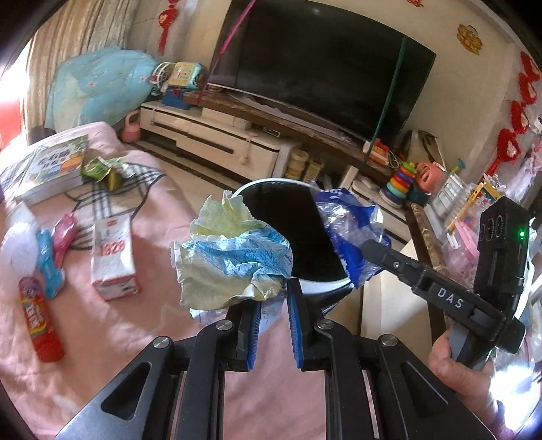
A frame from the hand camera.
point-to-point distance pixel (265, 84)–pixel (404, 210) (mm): 1054
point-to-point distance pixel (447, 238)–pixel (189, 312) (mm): 696
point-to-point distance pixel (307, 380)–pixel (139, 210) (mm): 274
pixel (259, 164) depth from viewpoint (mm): 1057
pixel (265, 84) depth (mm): 991
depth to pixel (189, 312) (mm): 171
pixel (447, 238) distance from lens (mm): 485
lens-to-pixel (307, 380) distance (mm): 154
